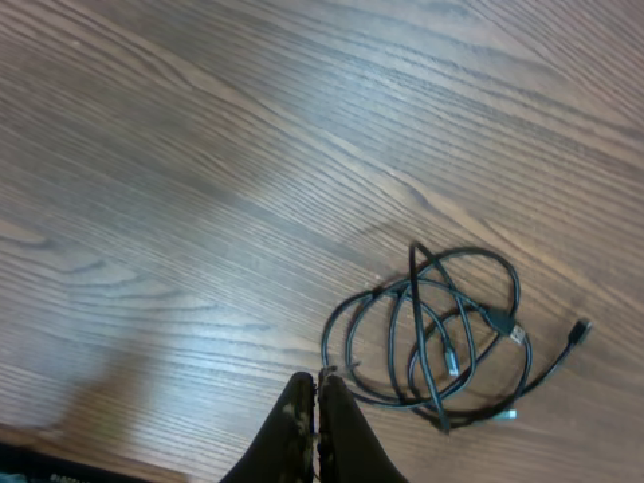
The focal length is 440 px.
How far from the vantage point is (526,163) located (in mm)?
345

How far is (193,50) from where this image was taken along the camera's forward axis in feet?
0.950

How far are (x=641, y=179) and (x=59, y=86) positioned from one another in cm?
45.3

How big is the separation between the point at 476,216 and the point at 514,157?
0.054m

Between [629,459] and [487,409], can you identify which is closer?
[487,409]

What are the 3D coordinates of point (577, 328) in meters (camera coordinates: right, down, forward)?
(0.229, 0.078, 0.387)

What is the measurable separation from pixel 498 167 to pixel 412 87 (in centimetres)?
9.5

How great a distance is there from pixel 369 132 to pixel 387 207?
6.1 cm

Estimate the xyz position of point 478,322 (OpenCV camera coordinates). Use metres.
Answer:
(0.142, 0.074, 0.395)

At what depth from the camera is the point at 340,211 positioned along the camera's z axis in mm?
342

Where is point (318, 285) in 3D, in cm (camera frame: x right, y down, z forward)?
(-0.3, 3.6, 36.3)

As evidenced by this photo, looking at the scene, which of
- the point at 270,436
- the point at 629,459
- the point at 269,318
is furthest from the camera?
the point at 629,459

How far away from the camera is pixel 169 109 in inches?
11.84

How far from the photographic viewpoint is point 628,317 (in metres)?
0.414

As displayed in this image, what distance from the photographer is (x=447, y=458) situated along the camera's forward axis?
453mm

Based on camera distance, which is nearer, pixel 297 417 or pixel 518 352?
pixel 297 417

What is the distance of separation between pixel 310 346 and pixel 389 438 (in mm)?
139

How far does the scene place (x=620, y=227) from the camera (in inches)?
14.85

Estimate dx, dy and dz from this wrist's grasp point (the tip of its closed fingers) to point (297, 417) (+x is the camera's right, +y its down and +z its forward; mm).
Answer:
(-3, -5, -24)

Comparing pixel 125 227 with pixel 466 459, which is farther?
pixel 466 459

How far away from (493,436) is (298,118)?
376 millimetres

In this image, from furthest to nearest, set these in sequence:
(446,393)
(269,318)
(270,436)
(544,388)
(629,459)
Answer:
1. (629,459)
2. (544,388)
3. (446,393)
4. (269,318)
5. (270,436)

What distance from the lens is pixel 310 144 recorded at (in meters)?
0.321

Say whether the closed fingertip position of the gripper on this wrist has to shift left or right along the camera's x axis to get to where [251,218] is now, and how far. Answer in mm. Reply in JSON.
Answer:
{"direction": "left", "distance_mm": 53}

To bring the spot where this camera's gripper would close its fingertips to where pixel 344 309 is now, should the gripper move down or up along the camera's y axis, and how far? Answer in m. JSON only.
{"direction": "down", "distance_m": 0.024}

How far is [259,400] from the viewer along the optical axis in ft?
1.307

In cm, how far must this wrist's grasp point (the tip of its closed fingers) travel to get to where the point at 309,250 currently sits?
25.7
